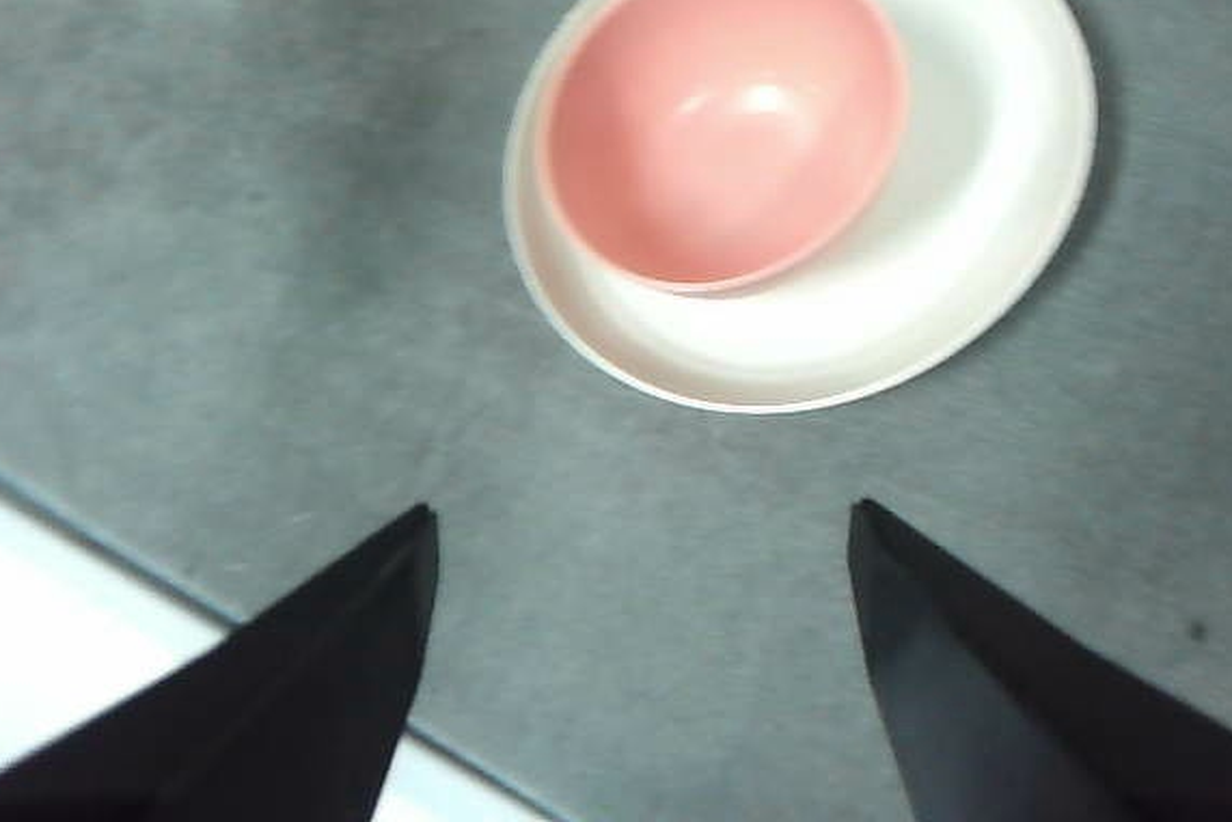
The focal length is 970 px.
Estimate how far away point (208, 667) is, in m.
0.08
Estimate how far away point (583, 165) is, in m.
0.34
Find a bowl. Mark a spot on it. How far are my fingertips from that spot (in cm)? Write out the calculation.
Where the fingertips would meet: pixel (646, 535), depth ≈ 12.3 cm
Bowl: pixel (723, 111), depth ≈ 37.8 cm
Ahead = object depth - fingertip depth = 37.8 - 12.3 = 25.5 cm
Right of the fingertips ≈ 3.2 cm
Down from the fingertips ≈ -10.4 cm
Total distance = sqrt(ahead^2 + right^2 + down^2) = sqrt(25.5^2 + 3.2^2 + (-10.4)^2) = 27.7 cm
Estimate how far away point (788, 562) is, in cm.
31.4
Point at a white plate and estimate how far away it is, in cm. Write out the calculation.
Location: (969, 218)
Opposite edges: (508, 149), (1090, 149)
Span in the image = 1090 - 508 = 582 px
Actual span ≈ 20.8 cm
Depth = focal length * actual span / span in the image = 970 * 20.8 / 582 = 34.7 cm
